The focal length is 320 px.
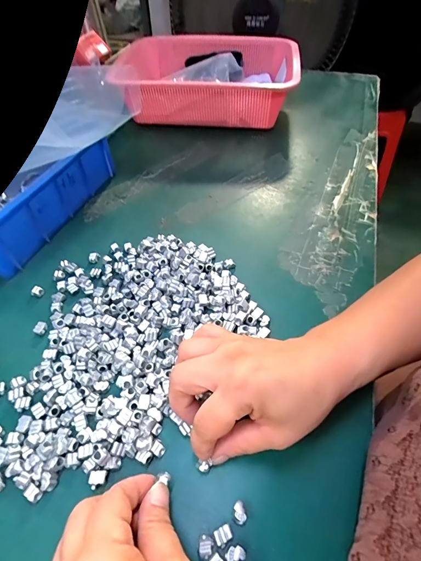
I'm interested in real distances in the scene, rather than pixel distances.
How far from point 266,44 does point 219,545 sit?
0.68 meters

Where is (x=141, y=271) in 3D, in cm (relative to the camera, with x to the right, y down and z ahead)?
(-7.4, -1.0, 34.5)

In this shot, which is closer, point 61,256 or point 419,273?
point 419,273

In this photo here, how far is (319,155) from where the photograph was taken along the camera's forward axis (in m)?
0.49

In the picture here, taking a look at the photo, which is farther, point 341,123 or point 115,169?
point 341,123

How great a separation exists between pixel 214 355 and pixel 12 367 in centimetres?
19.2

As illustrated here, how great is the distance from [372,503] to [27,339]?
11.91 inches

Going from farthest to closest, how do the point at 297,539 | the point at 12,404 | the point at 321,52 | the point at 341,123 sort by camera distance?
the point at 321,52 → the point at 341,123 → the point at 12,404 → the point at 297,539

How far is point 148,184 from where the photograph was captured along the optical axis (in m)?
0.45

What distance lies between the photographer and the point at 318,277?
0.35 metres

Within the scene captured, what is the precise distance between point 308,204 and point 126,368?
0.30 metres

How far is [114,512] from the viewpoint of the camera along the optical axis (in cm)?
17.7

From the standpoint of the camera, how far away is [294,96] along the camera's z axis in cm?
58.2

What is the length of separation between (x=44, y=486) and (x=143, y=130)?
0.52m

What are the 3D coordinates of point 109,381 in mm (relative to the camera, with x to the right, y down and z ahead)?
(-86, 87, 277)

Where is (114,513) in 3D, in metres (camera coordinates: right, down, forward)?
(-0.052, 0.127, 0.176)

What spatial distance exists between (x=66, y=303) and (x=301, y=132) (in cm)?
43.8

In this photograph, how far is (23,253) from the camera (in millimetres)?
358

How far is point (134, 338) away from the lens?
0.29m

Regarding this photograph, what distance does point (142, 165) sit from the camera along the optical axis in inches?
19.16

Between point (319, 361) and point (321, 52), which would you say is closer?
point (319, 361)

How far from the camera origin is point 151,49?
0.59m

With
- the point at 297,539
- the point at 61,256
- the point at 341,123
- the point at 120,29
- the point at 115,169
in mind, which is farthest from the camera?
the point at 120,29
